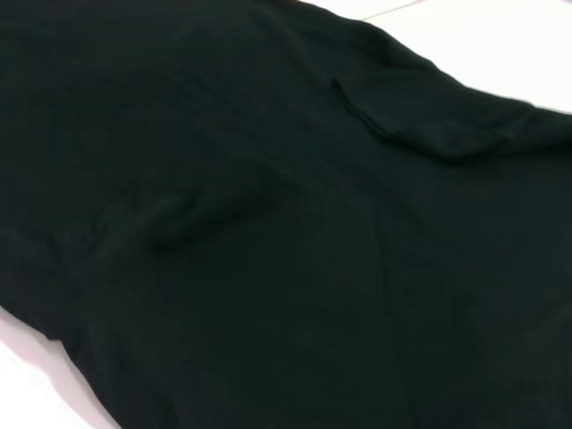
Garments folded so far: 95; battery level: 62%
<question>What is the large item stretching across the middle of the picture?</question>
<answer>A piece of fabric or clothing</answer>
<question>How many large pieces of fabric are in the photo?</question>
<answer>One</answer>
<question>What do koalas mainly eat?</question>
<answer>Koalas mainly eat eucalyptus leaves.</answer>
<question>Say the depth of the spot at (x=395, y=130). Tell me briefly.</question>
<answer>Approximately 427mm.</answer>
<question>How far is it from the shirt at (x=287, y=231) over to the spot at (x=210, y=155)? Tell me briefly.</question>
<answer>Around 94mm, point to point.</answer>
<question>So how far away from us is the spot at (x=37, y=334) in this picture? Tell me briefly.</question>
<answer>257mm or so.</answer>
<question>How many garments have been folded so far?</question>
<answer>So far, 95 garments have been folded.</answer>
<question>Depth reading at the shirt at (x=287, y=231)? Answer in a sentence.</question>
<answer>The camera is 325mm from the shirt at (x=287, y=231).</answer>
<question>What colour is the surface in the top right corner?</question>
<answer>White</answer>
